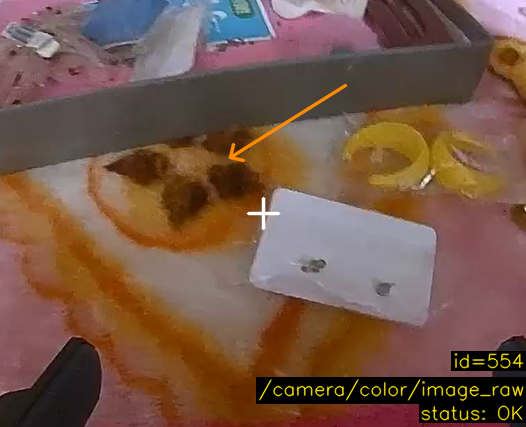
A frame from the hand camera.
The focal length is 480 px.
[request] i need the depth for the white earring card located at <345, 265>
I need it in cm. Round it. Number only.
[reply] 17
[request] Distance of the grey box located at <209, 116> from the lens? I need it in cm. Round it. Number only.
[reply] 21
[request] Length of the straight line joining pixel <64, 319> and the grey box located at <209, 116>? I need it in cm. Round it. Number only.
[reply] 11
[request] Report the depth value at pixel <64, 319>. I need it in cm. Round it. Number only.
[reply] 16
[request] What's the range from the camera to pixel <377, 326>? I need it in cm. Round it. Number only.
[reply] 16
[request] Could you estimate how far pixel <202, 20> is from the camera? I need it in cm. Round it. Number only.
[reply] 25
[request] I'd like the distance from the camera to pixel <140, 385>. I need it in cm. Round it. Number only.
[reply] 15
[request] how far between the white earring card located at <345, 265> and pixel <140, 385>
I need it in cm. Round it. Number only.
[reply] 8
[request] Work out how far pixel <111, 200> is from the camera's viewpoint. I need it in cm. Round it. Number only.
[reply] 20
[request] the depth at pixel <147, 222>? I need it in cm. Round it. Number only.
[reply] 19
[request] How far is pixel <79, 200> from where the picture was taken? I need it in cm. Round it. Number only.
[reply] 20
